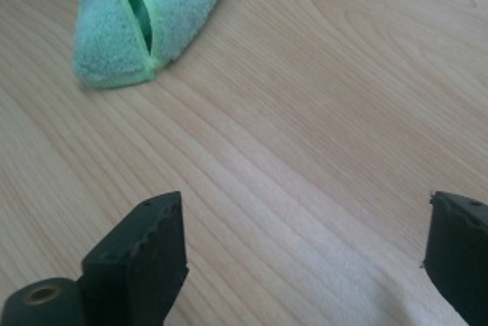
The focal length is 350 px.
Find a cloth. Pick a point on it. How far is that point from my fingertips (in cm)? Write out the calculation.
Where the fingertips would meet: at (303, 212), depth ≈ 11.2 cm
Cloth: at (132, 37), depth ≈ 19.1 cm
Ahead = object depth − fingertip depth = 19.1 − 11.2 = 7.9 cm
Right of the fingertips ≈ -8.7 cm
Down from the fingertips ≈ -9.1 cm
Total distance = √(ahead² + right² + down²) = √(7.9² + (-8.7)² + (-9.1)²) = 14.9 cm
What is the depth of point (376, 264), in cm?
13.6
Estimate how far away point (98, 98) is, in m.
0.196
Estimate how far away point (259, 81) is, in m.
0.190
